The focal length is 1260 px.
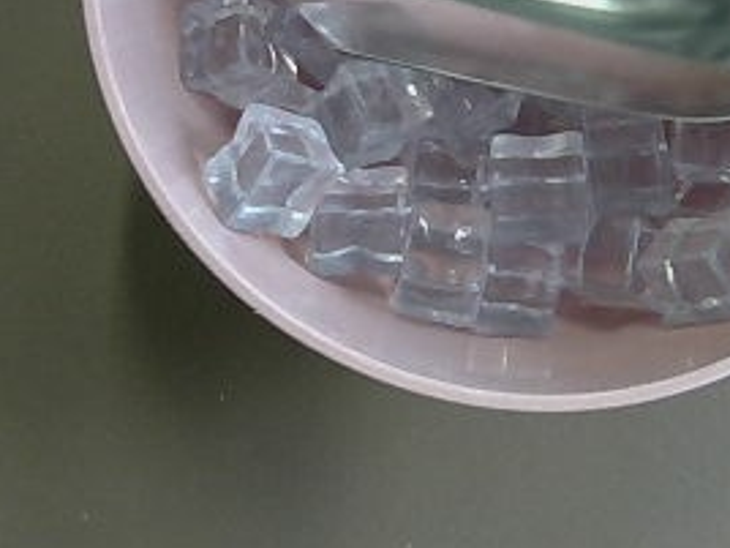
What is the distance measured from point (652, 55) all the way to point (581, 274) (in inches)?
2.47

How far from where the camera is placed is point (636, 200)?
300 millimetres

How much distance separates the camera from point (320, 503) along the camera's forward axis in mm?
358

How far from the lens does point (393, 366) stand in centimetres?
26.6

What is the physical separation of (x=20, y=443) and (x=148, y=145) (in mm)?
125

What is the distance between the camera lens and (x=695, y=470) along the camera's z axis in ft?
1.163

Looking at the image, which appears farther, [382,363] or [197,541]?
[197,541]

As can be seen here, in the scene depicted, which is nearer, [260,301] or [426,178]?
[260,301]

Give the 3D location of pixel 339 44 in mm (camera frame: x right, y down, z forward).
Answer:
(-6, -55, 300)

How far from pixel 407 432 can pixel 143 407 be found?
7.4 centimetres

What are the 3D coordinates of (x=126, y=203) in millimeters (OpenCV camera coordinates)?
(-68, -20, 365)

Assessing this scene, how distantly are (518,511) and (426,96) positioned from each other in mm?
125

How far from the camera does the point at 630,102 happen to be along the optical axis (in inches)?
11.09

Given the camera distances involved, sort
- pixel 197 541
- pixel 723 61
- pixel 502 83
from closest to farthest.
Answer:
pixel 723 61, pixel 502 83, pixel 197 541

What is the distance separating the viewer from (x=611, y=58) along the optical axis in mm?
272

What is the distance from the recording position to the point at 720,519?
353mm

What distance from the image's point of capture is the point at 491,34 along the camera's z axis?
279 mm

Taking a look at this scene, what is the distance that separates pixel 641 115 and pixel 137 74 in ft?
0.378

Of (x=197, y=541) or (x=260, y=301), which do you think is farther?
(x=197, y=541)

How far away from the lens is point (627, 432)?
35.6 cm

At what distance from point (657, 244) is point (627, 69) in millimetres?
48

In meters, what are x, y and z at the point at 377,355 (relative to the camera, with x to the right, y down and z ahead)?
(0.003, 0.017, 0.272)

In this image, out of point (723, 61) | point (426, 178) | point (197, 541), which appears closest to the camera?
point (723, 61)
